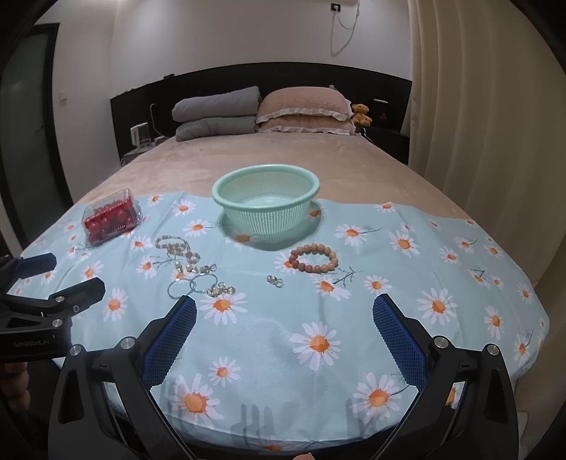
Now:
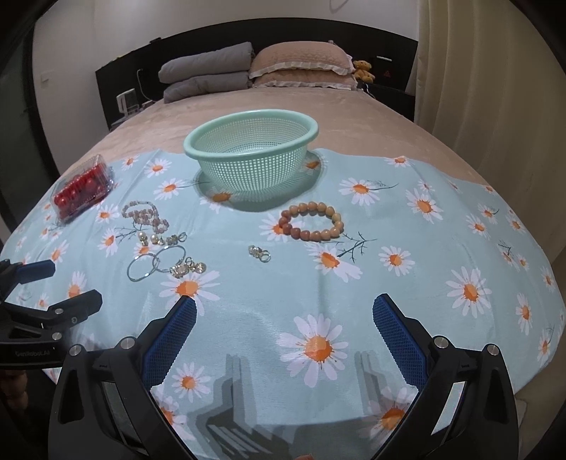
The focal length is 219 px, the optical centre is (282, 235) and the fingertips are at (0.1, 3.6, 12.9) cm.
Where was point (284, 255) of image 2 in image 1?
[293, 282]
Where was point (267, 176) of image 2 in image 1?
[279, 223]
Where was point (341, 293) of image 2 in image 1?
[335, 309]
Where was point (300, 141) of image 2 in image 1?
[305, 197]
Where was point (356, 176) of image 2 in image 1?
[349, 222]
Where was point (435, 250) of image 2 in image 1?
[410, 277]
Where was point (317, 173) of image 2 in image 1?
[318, 221]
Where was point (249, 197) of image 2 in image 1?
[265, 239]
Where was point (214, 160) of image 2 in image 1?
[238, 209]
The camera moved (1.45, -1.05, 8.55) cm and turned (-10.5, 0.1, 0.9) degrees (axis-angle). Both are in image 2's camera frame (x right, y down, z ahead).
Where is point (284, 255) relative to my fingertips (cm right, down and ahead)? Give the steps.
In image 1: (293, 282)
Lens distortion: too large to triangulate
Depth by eye ≈ 23.2 cm
Right of the camera = (x - centre x) × depth / focal length = (284 - 282) × 23.2 / 219 = 0.2 cm
Down from the camera = (y - centre y) × depth / focal length = (255 - 235) × 23.2 / 219 = 2.1 cm
Offset = (right, down, depth) - fingertips = (0.2, 2.1, 23.2) - (0.1, 3.6, 12.9) = (0.1, -1.5, 10.3) cm
Between the fingers? no
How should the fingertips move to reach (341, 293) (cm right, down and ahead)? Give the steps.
In image 1: (335, 309)
Lens distortion: too large to triangulate
Depth by eye ≈ 19.4 cm
Right of the camera ≈ 5.6 cm
Down from the camera ≈ 5.4 cm
Offset = (right, down, depth) - fingertips = (5.6, 5.4, 19.4) - (0.1, 3.6, 12.9) = (5.5, 1.8, 6.5) cm
Between the fingers? no
